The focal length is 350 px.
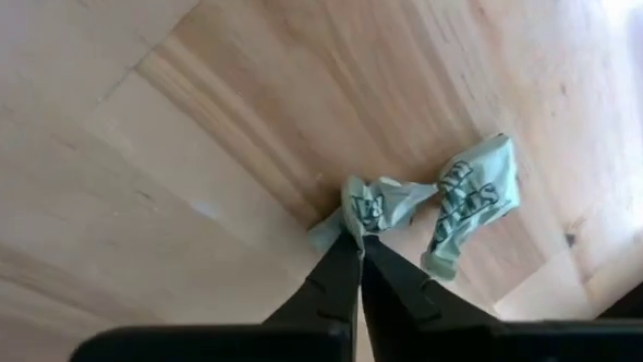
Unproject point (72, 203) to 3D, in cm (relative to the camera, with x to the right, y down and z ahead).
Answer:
(-5.7, 0.5, 8.1)

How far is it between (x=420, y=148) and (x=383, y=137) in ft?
0.05

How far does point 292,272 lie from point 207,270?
0.03 meters

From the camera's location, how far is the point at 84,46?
2.72 inches

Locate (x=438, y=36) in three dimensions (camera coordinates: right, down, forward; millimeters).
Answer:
(31, -38, 92)

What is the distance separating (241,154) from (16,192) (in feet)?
0.16

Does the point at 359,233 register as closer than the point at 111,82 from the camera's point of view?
No

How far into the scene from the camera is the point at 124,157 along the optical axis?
0.264ft

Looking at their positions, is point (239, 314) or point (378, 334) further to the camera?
point (239, 314)

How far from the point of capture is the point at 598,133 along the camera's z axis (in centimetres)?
12.9

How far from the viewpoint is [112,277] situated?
9.3 cm

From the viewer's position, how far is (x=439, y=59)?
95mm

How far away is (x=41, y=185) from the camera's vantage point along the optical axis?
7.8 cm

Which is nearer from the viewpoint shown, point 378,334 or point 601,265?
point 378,334

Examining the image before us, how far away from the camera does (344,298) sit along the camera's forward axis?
66mm

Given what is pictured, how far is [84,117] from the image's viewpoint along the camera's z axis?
74 mm

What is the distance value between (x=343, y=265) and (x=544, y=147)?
9.1 centimetres
